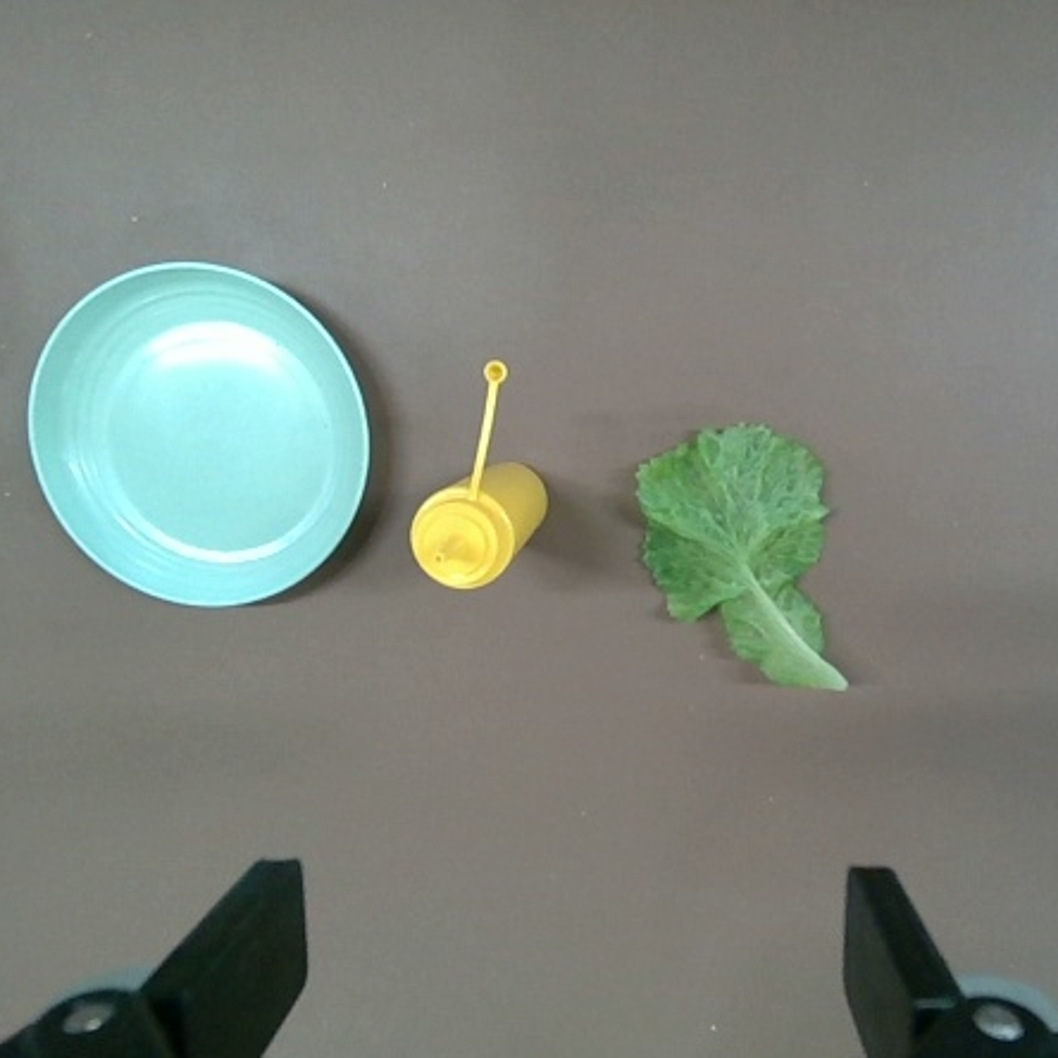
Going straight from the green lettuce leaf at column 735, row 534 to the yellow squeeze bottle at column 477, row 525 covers 183mm.
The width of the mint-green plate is 200mm.
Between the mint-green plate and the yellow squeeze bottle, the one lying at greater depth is the mint-green plate.
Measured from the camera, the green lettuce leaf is 542mm away.
